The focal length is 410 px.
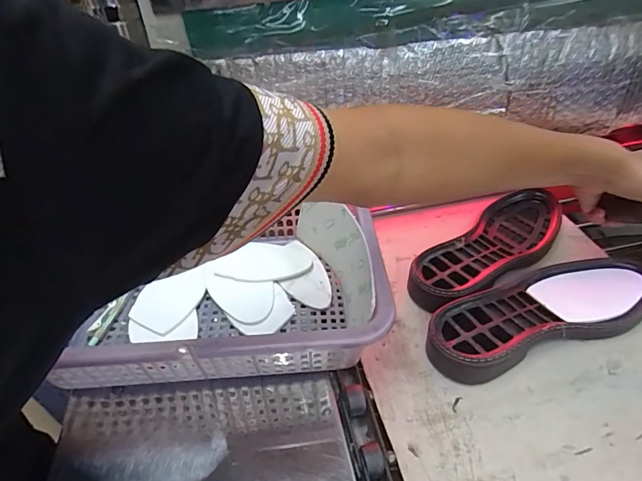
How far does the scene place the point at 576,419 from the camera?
36.1 centimetres

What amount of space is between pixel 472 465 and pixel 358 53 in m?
0.404

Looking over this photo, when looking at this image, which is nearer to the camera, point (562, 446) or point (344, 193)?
point (344, 193)

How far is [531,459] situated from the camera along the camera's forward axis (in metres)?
0.337

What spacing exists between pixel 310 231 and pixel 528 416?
11.55 inches

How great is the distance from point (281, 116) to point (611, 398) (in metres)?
0.388

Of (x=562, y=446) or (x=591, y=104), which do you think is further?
(x=591, y=104)

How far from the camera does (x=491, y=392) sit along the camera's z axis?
1.260 feet

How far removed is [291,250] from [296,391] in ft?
0.559

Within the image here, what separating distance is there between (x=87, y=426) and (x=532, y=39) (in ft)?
1.983

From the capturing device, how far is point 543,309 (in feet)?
1.436

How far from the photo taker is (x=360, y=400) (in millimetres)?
383

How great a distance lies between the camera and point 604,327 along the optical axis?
1.368 ft

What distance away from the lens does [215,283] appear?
1.488ft

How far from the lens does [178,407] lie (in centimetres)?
38.8

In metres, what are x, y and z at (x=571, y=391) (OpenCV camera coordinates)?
(0.233, 0.141, 0.380)

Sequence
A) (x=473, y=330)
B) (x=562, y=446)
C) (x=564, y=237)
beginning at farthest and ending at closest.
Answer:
1. (x=564, y=237)
2. (x=473, y=330)
3. (x=562, y=446)

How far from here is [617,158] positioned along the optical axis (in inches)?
13.77

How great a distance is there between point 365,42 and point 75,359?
392mm

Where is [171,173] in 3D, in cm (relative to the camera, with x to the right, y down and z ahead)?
(-6.4, -2.9, 17.6)

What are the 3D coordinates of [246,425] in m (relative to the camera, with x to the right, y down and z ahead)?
(-0.074, 0.181, 0.405)

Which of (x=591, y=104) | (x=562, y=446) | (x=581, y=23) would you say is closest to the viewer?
(x=562, y=446)

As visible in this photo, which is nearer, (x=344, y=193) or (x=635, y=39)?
(x=344, y=193)
